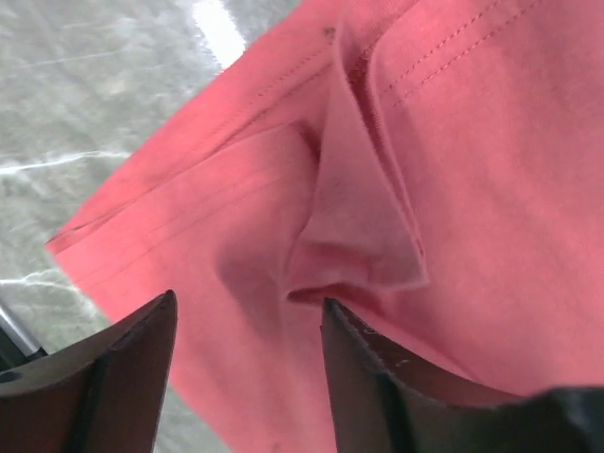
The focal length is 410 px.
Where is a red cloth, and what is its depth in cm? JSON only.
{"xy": [394, 158], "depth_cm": 14.0}
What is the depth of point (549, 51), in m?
0.123
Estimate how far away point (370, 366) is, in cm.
8.5
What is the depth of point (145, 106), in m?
0.158
